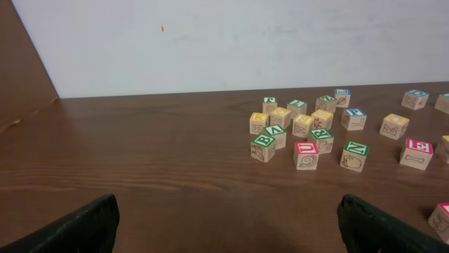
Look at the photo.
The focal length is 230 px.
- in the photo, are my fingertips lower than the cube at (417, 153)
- Yes.
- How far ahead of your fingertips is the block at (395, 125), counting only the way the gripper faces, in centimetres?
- For the fingertips to be even with the block at (395, 125), the arm must advance 27.0 centimetres.
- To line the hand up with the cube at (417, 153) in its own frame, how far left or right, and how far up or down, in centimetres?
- To center the cube at (417, 153) on the tool axis, the gripper moves 26.7 centimetres to the right and 10.0 centimetres down.
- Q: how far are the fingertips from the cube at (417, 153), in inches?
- The cube at (417, 153) is located 13.6 inches from the end effector's fingertips.
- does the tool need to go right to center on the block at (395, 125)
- Yes
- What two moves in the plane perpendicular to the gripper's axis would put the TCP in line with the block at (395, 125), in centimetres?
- To line the gripper up with the block at (395, 125) in its own frame, it should move 28.3 centimetres to the right and 9.1 centimetres down.
